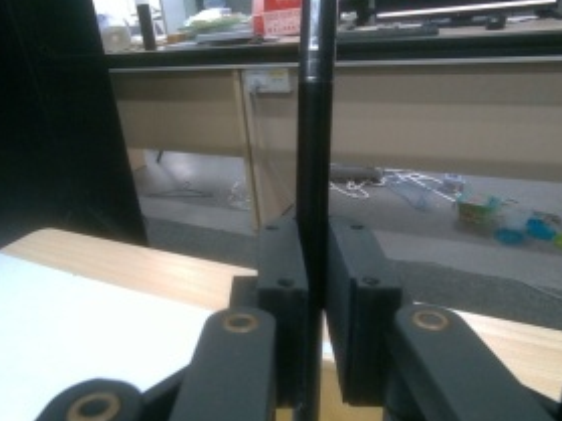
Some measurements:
How far from the point at (313, 133) is the spot at (202, 385) (mm)? Roughly is fine. Tell me briefly.
Answer: They're about 59 mm apart.
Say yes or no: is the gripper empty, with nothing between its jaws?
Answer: No, it holds a rod.
I'm trying to figure out how much farther back the spot at (464, 196) is than the spot at (202, 385). Any idea (mm)? Roughly is fine. Tell me briefly.
Answer: 1738 mm more distance.
Compute the depth of the point at (313, 133) in camera coordinates. Use mm. Roughly is fine. Tell me briefly.
Answer: 96 mm or so.
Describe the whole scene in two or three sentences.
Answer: A dark gripper holds an upright black rod in the middle of the view, above a light wood surface with a white area on the left. Behind it is a long desk with assorted items on top. Cables and some colourful objects lie on the floor in the background.
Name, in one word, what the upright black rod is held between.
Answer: Jaws
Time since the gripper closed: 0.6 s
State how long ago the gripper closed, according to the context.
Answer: The gripper closed 0.6 s ago.
How far does the spot at (311, 182) lie from the point of view of this shot (mm)? Roughly is fine. Tell me briefly.
Answer: Its depth is about 97 mm.
